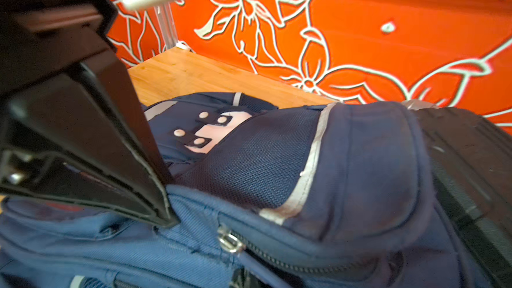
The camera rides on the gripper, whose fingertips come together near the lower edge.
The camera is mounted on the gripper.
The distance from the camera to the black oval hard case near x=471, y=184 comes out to 22.1 cm.
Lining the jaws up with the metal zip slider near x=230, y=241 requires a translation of 0.5 cm left and 2.6 cm up.
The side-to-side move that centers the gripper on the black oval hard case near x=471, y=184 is 25.9 cm right.
